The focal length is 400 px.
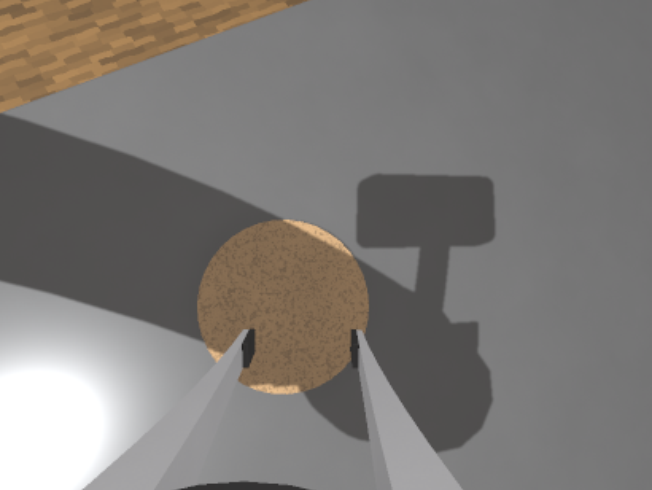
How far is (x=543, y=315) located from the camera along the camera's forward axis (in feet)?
0.820

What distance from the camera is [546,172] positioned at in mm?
275

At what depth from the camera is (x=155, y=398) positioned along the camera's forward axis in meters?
0.184

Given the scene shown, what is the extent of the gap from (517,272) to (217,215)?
188 millimetres

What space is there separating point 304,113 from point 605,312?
0.775 ft

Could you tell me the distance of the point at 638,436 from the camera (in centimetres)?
25.0

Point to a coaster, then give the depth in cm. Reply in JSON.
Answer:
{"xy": [283, 304], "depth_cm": 20.5}

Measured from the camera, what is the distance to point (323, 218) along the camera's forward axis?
225 mm

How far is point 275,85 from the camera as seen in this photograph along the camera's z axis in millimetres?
234

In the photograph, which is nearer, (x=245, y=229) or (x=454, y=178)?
(x=245, y=229)

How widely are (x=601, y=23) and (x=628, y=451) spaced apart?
0.321 metres

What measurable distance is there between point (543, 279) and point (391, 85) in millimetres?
159

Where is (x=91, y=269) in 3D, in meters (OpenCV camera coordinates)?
(-0.112, 0.012, 0.188)

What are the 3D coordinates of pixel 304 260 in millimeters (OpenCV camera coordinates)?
(-12, 8, 213)

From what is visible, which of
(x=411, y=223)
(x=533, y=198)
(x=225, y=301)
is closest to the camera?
(x=225, y=301)

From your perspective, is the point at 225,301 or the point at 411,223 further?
the point at 411,223

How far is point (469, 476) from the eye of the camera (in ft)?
0.709

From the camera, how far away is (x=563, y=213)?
27.1cm
